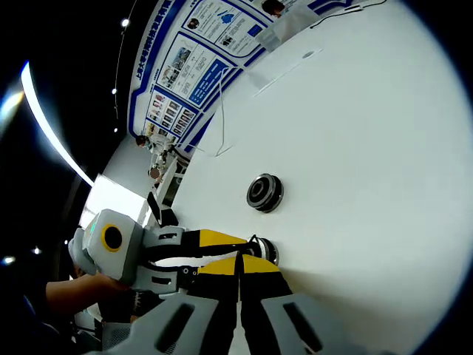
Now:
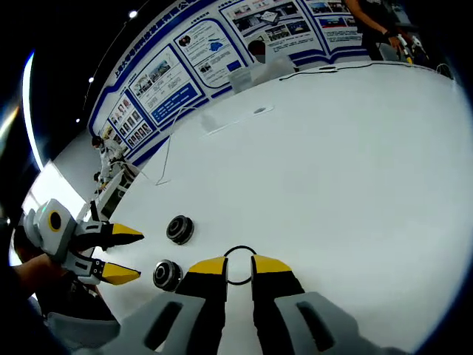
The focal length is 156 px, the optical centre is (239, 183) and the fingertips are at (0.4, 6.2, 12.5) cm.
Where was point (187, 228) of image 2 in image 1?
[276, 189]
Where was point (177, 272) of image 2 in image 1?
[271, 250]
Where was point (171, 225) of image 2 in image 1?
[253, 189]
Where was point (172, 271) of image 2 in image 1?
[265, 249]
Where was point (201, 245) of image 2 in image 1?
[295, 207]
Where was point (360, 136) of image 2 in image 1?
out of view
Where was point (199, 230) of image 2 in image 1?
[290, 188]
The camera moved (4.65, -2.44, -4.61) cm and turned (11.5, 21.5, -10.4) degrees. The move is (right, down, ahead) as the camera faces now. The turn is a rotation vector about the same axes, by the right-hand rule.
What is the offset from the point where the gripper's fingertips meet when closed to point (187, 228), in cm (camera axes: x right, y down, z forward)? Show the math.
In image 1: (276, 189)
Lens distortion: too large to triangulate
Depth ≈ 20.1 cm
Right of the camera ≈ -7.2 cm
Down from the camera ≈ 6.3 cm
From the fingertips = (right, down, depth) - fingertips = (-7.2, 6.3, 20.1) - (0.4, 6.2, 12.5) = (-7.6, 0.1, 7.6) cm
Would closing now pinch that exact spot? no
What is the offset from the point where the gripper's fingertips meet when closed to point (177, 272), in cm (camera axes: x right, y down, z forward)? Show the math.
In image 1: (271, 250)
Lens distortion: too large to triangulate
Depth ≈ 15.6 cm
Right of the camera ≈ -7.5 cm
Down from the camera ≈ 10.8 cm
From the fingertips = (right, down, depth) - fingertips = (-7.5, 10.8, 15.6) - (0.4, 6.2, 12.5) = (-7.9, 4.6, 3.1) cm
Would closing now pinch that exact spot? no
